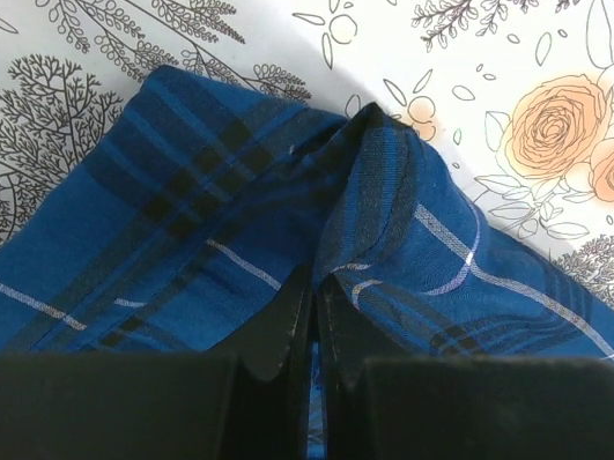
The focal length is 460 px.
> Work out how far the spot at pixel <333, 93> is from the camera's viewpoint. Answer in cm. Number only.
14.0
> Tell me how far into the scene the spot at pixel <293, 14> sits, measured from the camera. Answer in cm. Number only.
12.6
> What distance separates the spot at pixel <65, 69> from the camera? Answer in cm. Number only.
12.7
